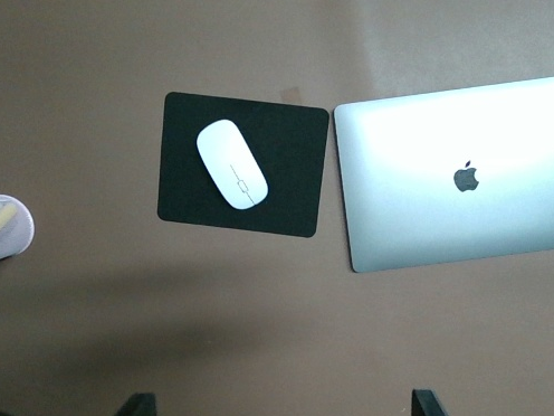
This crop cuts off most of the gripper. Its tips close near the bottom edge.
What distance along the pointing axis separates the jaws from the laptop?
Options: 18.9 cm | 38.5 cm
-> 38.5 cm
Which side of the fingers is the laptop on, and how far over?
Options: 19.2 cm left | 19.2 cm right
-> 19.2 cm right
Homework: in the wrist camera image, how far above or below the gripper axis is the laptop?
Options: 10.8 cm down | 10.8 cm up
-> 10.8 cm up
